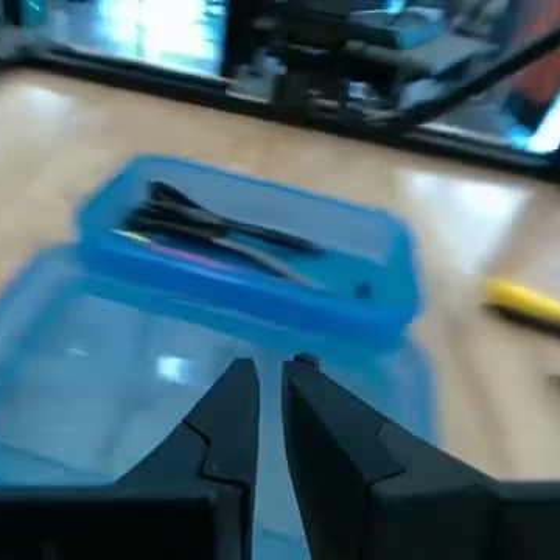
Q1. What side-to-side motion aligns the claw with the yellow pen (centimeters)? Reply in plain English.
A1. 21.6 cm right.

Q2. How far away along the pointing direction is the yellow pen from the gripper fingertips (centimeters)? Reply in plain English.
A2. 25.5 cm more.

